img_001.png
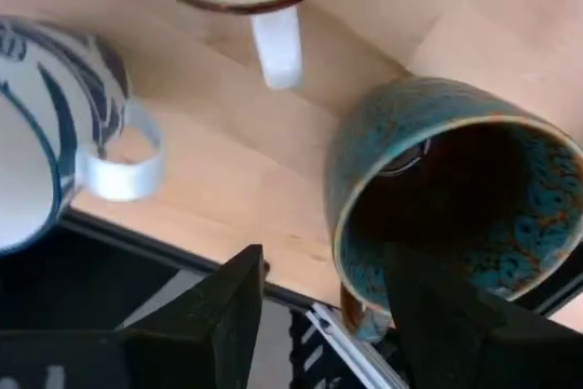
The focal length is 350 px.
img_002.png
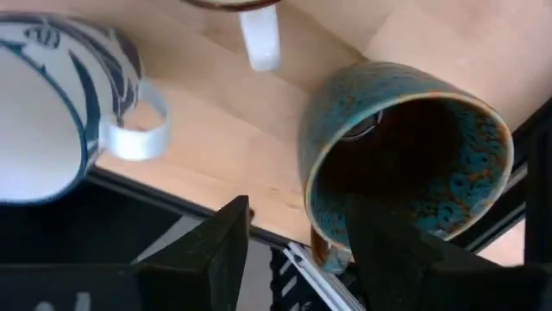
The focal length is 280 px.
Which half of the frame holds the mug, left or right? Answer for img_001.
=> Left
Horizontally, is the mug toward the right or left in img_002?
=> Left
